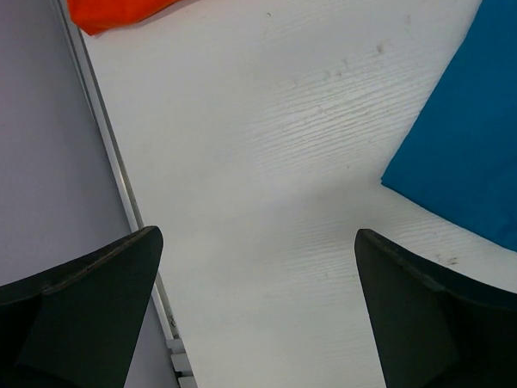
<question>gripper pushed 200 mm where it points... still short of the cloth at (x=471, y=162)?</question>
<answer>nope</answer>
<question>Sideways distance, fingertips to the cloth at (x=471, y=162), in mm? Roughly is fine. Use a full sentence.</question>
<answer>The lateral move that lines the hand up with the cloth at (x=471, y=162) is 168 mm right.</answer>
